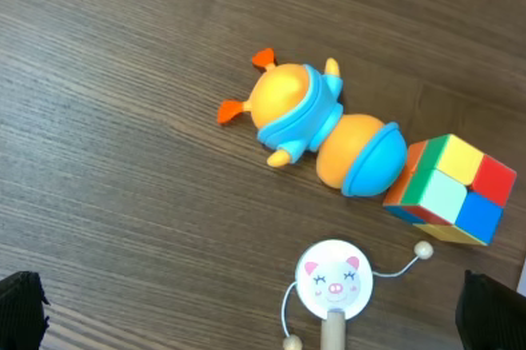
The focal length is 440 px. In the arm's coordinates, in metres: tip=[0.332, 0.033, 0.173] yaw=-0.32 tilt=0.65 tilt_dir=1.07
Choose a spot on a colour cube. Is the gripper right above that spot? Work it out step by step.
Colour cube: pixel (449, 193)
Where the gripper would land: (212, 244)
Offset right in the image ≈ 0.135 m
Offset up in the image ≈ 0.031 m
Image right, in the arm's axes = (cos(yaw), sin(yaw)) = (cos(-0.32), sin(-0.32)) = (0.949, -0.315)
Image up, in the arm's axes = (-sin(yaw), cos(yaw)) = (0.315, 0.949)
Move = offset right × image right + offset up × image up = 0.135 × (0.949, -0.315) + 0.031 × (0.315, 0.949) = (0.138, -0.013) m
New position = tip + move = (0.332, 0.033) + (0.138, -0.013) = (0.470, 0.020) m
Length of the move = √(0.138² + (-0.013)²) = 0.139 m
Lined up (within 0.02 m)? 0.139 ≥ 0.02, so no
